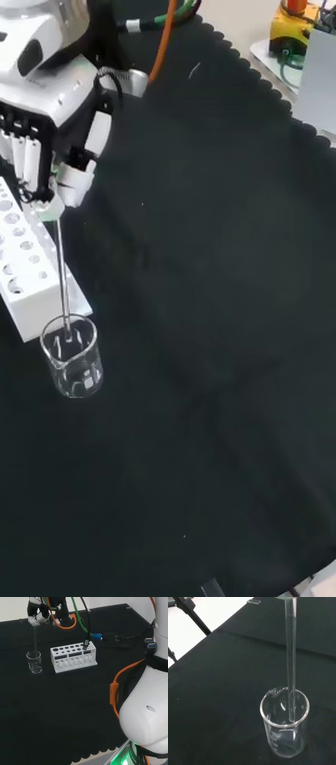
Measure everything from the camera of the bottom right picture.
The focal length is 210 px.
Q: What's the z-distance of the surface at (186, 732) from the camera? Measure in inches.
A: 16.2
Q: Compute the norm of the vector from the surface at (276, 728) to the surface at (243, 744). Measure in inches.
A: 4.4
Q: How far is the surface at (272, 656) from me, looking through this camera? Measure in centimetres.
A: 52.4
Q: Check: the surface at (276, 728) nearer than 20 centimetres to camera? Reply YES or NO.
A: NO.
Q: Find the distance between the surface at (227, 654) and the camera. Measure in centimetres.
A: 55.8
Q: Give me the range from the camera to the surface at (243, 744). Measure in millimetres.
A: 374
